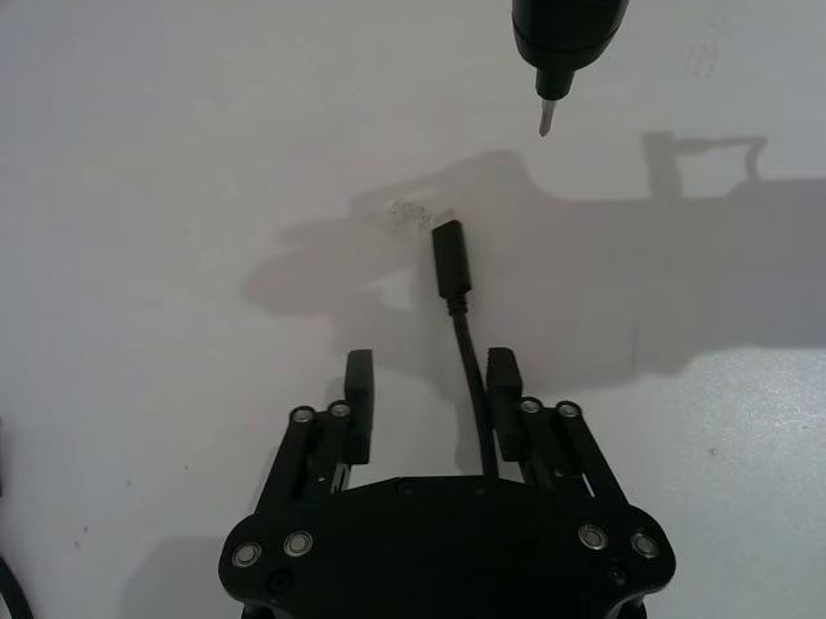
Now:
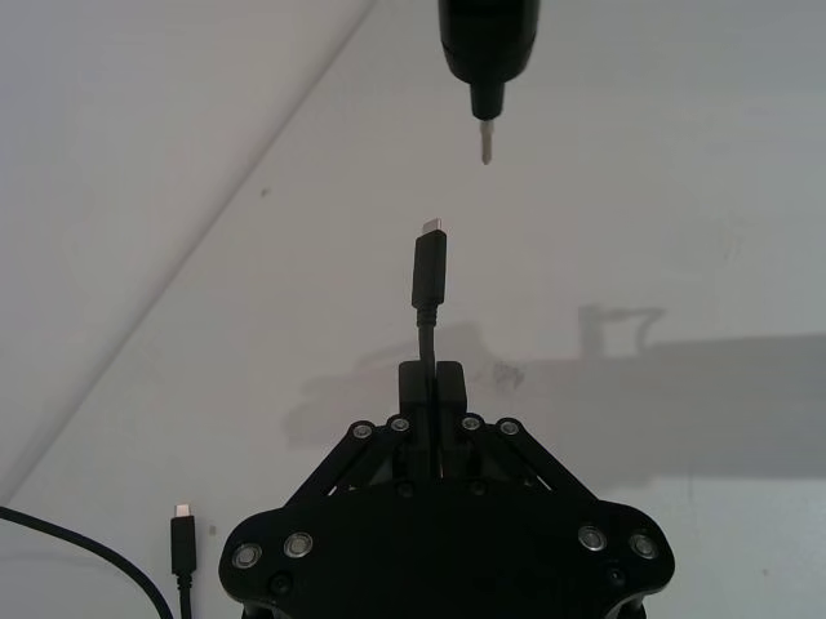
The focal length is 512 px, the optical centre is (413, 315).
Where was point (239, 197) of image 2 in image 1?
out of view
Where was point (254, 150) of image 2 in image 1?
out of view
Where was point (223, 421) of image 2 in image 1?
[14, 276]
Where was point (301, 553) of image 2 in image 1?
on the gripper
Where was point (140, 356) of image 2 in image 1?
out of view
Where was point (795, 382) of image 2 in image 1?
[767, 227]
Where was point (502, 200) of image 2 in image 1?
out of view
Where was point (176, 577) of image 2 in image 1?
out of view
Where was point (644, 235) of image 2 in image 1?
hidden
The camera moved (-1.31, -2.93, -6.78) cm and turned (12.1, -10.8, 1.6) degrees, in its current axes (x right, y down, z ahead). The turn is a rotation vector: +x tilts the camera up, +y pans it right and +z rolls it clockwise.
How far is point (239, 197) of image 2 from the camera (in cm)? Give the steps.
Match in image 1: out of view, so can't triangulate
Estimated depth ≈ 45.1 cm
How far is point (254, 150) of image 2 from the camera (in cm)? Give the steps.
Match in image 1: out of view, so can't triangulate
Estimated depth ≈ 47.9 cm
